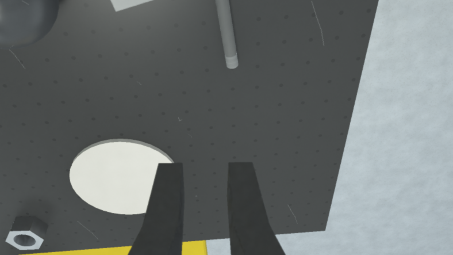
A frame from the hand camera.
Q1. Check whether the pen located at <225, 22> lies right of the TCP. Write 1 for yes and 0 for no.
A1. 1

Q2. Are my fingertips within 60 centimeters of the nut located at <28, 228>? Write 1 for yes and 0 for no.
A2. 1

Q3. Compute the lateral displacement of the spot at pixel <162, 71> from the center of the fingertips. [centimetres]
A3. 3 centimeters to the left

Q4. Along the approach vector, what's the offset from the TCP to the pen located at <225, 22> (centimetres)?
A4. 15 centimeters

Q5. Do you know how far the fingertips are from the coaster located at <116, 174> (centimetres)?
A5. 24 centimeters

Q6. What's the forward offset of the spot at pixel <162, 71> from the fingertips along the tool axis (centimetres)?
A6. 16 centimeters

